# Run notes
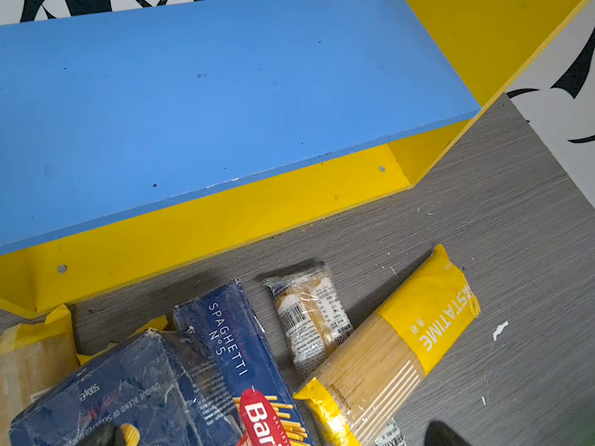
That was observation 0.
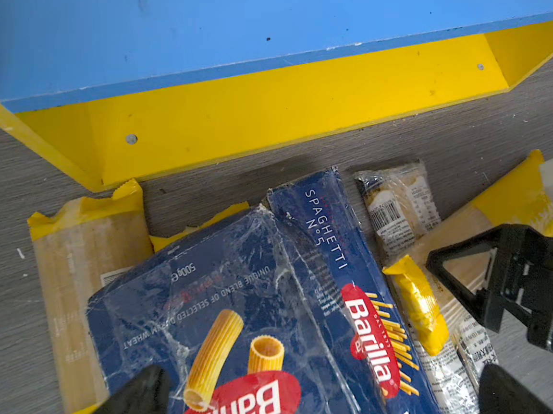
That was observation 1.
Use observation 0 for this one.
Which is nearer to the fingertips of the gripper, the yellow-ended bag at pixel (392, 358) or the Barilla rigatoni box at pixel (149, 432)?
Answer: the Barilla rigatoni box
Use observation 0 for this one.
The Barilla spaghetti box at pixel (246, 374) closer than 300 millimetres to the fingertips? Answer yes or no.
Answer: yes
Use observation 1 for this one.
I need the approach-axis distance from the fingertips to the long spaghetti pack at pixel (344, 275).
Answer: 148 millimetres
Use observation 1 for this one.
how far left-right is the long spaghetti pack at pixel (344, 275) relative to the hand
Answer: right: 24 millimetres
